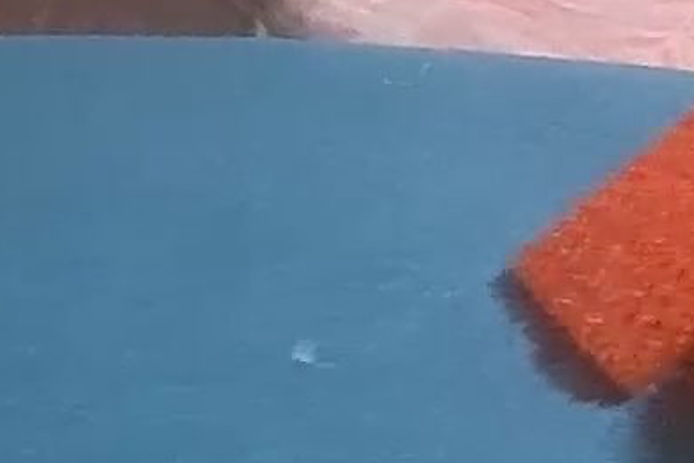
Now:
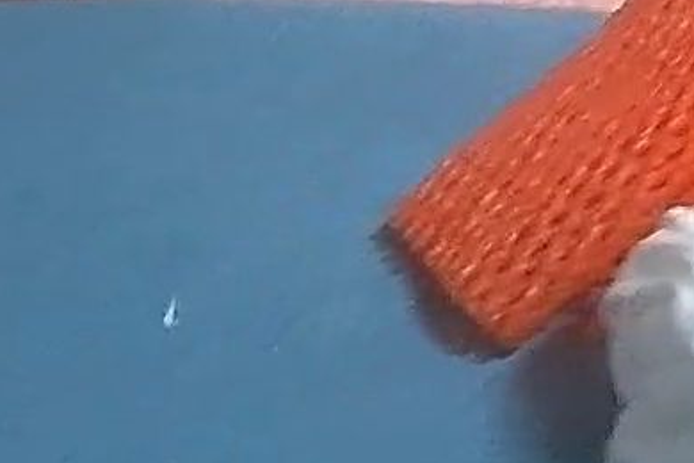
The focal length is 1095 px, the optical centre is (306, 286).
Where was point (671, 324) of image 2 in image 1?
out of view
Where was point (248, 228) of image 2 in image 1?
[374, 271]
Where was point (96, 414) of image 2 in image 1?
[238, 444]
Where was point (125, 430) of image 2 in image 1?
[268, 460]
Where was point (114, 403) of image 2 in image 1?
[256, 434]
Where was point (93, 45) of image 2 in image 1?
[208, 85]
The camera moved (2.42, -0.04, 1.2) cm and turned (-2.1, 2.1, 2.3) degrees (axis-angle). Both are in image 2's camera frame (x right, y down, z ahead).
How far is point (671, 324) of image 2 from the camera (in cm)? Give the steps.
Same point in image 1: out of view, so can't triangulate
Depth ≈ 19.8 cm
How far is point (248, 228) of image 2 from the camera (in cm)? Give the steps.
Same point in image 1: (374, 271)
Lens distortion: small
With the camera's turn undone = (374, 271) rotated by (2.1, -2.1, -2.3) degrees = (332, 229)
Disparity in x = 332 - 248 = 84 px
Pixels from centre = 332 - 306 = 26 px
Depth = (focal length · move right - pixels from centre · move ahead) / disparity = (1095 · 2.42 - 26 · 1.2) / 84 = (2649.9 - 31.2) / 84 = 2618.7 / 84 = 31.2 cm
